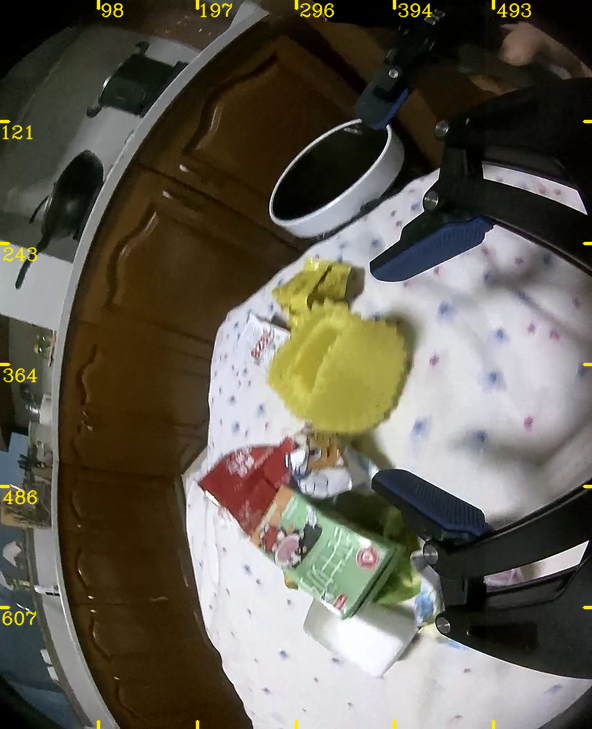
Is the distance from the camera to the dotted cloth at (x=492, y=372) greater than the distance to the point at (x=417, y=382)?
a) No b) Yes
a)
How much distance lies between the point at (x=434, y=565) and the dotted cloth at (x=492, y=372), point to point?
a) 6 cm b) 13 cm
b)
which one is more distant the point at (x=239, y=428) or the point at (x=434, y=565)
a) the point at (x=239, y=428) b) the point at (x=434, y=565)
a)
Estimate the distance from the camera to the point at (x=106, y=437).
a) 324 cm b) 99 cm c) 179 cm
b)
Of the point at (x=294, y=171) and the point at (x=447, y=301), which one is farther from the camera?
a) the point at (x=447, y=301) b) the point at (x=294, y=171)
b)
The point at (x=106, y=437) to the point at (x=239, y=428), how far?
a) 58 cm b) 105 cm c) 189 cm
b)
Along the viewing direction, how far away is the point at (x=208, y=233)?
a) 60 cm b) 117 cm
a)
